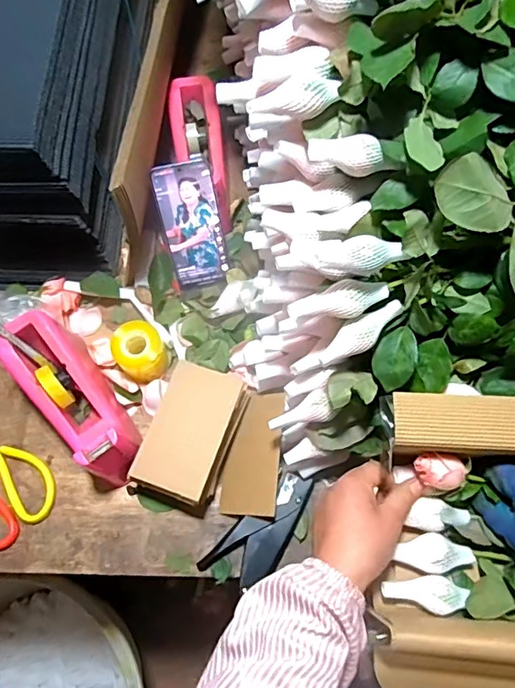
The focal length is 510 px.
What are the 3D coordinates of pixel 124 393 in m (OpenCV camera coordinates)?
(-0.162, 0.060, 0.622)

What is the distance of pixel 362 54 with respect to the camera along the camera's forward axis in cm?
39.6

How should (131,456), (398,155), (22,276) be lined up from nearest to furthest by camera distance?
(398,155) → (131,456) → (22,276)

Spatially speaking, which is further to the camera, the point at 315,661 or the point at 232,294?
the point at 232,294

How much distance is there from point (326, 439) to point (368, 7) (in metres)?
0.39

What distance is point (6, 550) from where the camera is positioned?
569mm

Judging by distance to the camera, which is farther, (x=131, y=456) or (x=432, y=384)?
(x=131, y=456)

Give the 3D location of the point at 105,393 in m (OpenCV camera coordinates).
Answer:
(-0.176, 0.057, 0.588)

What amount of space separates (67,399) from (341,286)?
319 mm

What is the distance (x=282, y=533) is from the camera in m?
0.56

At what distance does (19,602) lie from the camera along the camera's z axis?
1.16m

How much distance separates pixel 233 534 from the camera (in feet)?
1.83

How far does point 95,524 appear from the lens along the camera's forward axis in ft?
1.91

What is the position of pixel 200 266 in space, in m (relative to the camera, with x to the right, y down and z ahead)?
(-0.075, -0.102, 0.669)

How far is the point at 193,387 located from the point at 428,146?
35.1cm

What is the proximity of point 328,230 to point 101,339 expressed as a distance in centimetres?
34.4

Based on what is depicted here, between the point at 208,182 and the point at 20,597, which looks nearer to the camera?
the point at 208,182

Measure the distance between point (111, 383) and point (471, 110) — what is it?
47.9 centimetres

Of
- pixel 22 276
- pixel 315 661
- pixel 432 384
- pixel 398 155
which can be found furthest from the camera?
pixel 22 276

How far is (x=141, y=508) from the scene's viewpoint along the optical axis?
0.59 meters

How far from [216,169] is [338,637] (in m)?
0.56

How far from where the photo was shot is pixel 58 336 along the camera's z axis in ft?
1.85

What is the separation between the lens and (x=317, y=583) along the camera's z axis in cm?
39.2
